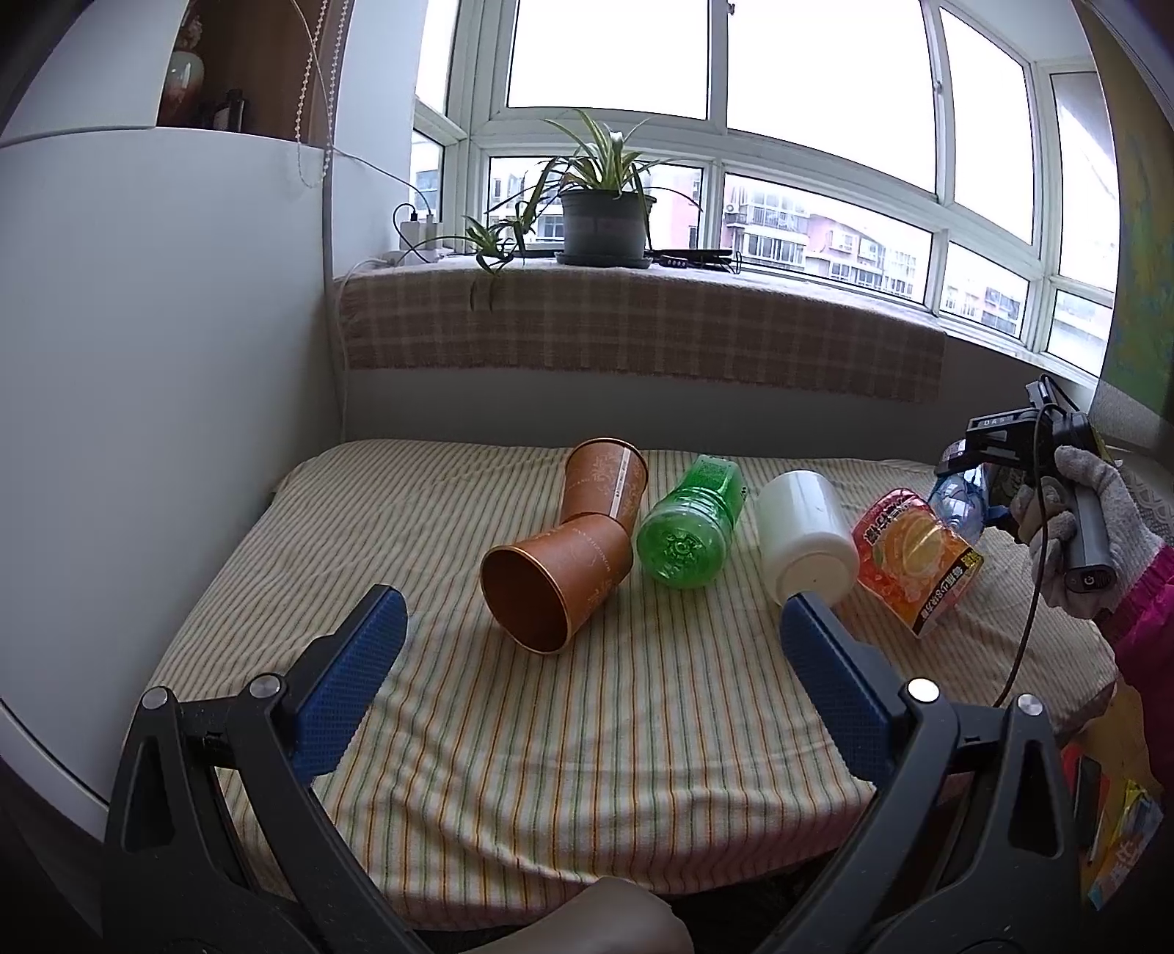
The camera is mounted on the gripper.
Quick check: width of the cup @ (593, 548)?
Roughly 6.0 centimeters.
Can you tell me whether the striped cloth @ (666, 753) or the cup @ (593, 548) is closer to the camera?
The striped cloth.
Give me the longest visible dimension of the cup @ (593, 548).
Roughly 9.9 centimeters.
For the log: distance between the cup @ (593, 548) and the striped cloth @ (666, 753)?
Roughly 13.1 centimeters.
